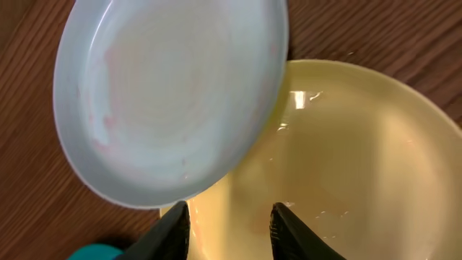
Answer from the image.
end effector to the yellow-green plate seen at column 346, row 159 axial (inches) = 2
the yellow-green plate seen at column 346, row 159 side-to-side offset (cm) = 7 right
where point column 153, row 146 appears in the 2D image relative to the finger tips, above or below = above
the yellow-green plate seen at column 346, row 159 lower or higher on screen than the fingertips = higher
